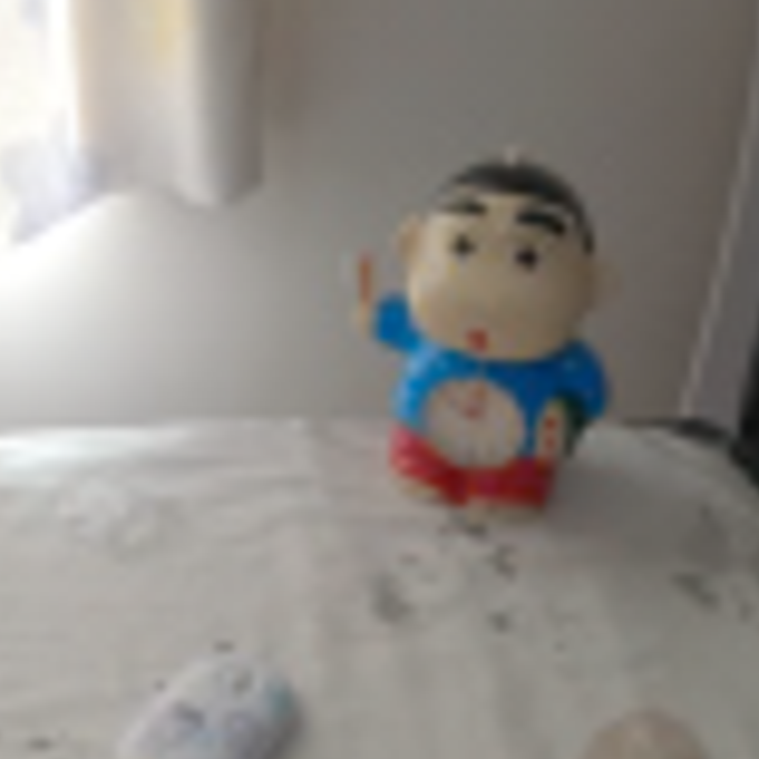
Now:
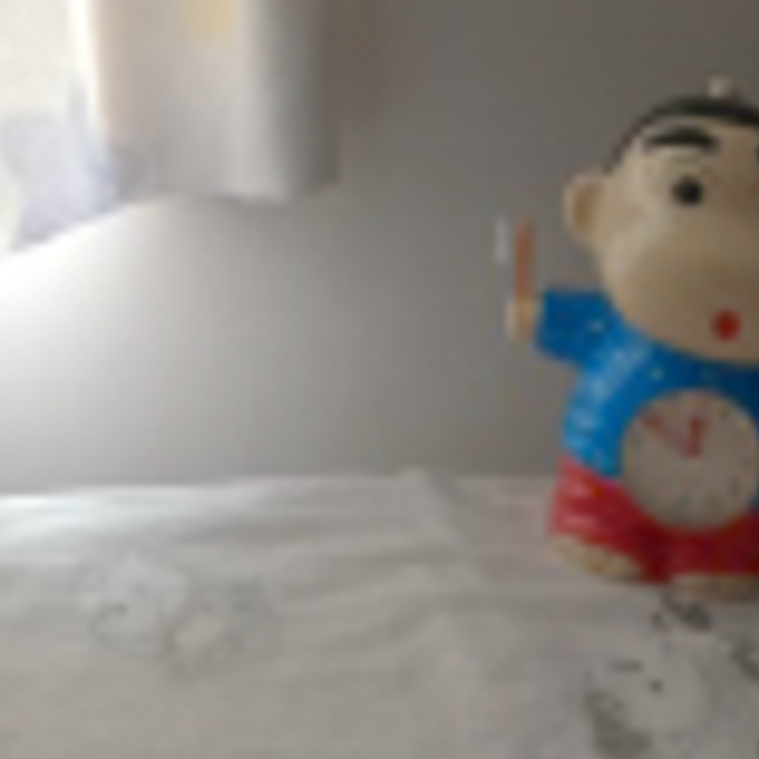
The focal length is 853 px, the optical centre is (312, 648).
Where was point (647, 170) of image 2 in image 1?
[438, 227]
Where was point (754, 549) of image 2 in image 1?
[532, 484]
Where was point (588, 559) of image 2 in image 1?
[406, 487]
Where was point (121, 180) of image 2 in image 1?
[94, 178]
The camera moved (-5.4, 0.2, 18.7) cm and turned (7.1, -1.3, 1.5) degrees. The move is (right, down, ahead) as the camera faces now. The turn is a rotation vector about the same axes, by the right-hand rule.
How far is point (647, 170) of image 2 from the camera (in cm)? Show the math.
In image 1: (438, 227)
Lens distortion: too large to triangulate
Depth by eye ≈ 27.7 cm
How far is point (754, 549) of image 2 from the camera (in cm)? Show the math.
In image 1: (532, 484)
Lens distortion: too large to triangulate
Depth by eye ≈ 35.5 cm
